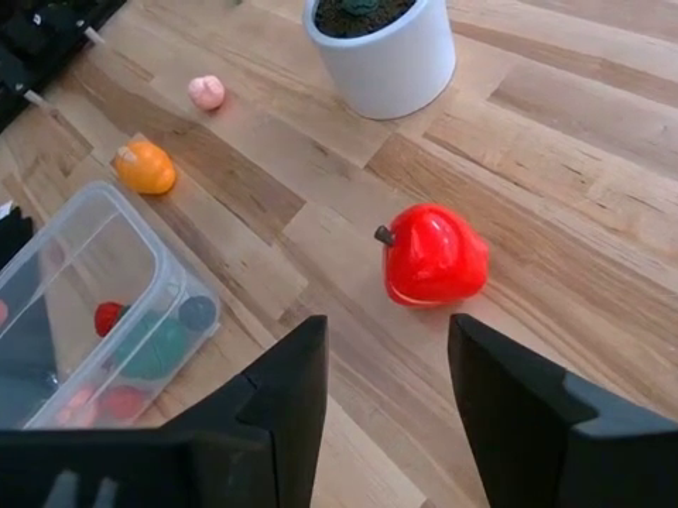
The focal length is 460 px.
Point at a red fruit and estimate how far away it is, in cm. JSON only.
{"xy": [434, 257], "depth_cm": 23.9}
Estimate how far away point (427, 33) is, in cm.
29.6
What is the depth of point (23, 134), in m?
0.557
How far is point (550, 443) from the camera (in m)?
0.062
